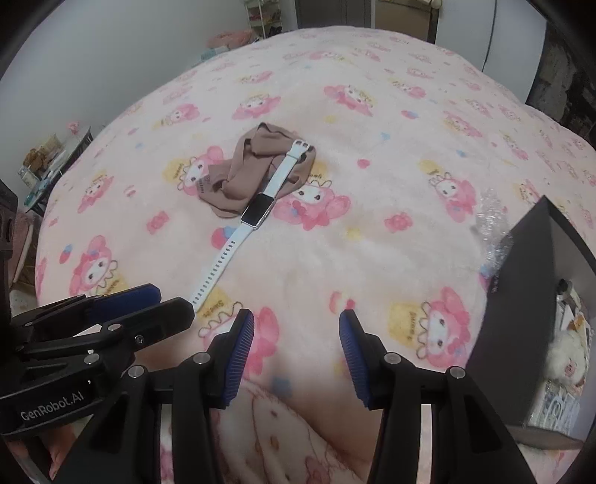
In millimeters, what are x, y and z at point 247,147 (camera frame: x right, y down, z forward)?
(-58, -134, 258)

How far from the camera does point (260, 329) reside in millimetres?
196

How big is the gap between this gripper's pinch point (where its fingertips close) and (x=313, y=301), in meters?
0.08

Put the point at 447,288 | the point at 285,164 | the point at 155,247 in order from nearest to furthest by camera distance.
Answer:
the point at 447,288
the point at 155,247
the point at 285,164

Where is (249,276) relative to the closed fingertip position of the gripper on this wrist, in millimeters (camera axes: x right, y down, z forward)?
(-46, -15, 91)

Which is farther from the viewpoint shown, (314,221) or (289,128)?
(289,128)

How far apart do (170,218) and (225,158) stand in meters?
0.11

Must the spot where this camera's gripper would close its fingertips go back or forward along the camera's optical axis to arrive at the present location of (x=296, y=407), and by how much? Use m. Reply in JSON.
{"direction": "forward", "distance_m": 0.032}

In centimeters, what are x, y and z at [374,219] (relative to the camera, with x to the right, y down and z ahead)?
(8.5, -3.8, 23.4)

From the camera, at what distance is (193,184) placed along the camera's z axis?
0.27 m

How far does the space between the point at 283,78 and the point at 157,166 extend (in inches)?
11.19

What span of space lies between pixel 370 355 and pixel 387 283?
13.9 cm

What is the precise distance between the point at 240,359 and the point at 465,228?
0.28 metres

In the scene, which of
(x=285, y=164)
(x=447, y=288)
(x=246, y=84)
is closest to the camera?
(x=447, y=288)

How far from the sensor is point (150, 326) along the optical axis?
91 millimetres

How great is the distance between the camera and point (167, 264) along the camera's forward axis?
227 mm

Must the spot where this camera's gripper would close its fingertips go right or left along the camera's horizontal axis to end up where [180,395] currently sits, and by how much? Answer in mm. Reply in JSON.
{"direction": "left", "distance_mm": 37}

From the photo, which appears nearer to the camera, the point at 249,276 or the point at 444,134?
the point at 249,276

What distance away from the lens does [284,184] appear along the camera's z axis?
0.858 feet

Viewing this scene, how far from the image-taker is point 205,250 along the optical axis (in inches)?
9.28

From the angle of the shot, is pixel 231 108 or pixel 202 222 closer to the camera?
pixel 202 222

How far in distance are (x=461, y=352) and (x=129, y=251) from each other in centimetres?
38.4

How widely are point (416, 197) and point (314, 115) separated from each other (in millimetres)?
189

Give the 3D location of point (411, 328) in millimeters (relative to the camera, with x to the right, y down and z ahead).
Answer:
(107, 67, 184)

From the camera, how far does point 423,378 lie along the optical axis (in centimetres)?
6.5

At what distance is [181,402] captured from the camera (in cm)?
5.3

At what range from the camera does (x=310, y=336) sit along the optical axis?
19.0cm
